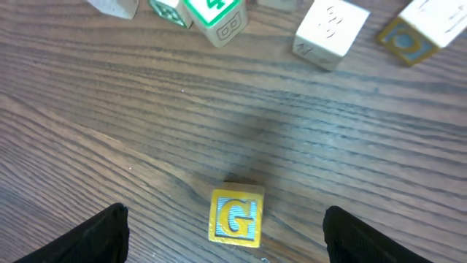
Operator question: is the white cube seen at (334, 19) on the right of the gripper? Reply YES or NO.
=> YES
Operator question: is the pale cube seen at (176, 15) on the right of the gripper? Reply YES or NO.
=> NO
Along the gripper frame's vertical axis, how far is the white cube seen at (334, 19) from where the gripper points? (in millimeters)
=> up 73 mm
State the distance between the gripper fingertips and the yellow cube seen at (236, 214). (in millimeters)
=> 41 mm
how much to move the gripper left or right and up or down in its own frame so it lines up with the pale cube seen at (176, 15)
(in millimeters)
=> left 39 mm, up 76 mm
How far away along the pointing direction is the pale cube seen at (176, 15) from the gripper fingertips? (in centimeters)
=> 11.2 cm
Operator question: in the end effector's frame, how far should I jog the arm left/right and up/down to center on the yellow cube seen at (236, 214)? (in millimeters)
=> right 3 mm, down 28 mm
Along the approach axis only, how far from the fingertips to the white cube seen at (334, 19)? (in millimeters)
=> 78 mm
